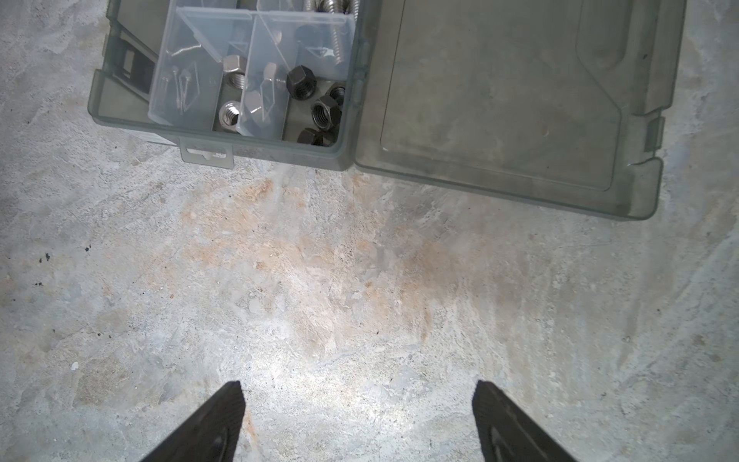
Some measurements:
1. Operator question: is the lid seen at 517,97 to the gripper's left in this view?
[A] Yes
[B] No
[B]
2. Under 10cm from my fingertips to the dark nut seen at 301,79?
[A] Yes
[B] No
[B]
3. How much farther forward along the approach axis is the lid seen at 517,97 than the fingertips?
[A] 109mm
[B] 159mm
[B]
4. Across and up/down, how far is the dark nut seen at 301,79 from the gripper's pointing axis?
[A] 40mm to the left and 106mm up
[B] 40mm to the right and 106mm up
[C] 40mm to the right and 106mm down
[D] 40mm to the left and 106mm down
[A]
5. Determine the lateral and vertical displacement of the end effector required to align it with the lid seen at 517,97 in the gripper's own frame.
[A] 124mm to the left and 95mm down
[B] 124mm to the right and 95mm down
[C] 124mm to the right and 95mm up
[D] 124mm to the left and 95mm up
[C]
